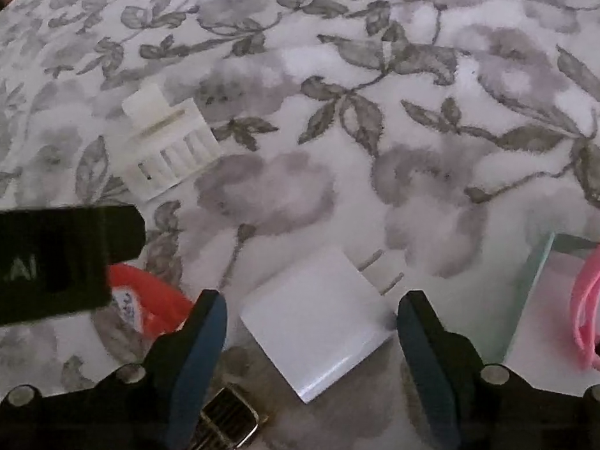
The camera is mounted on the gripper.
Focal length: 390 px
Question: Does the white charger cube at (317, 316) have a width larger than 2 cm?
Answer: yes

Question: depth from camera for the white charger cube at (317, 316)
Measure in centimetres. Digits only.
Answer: 12.0

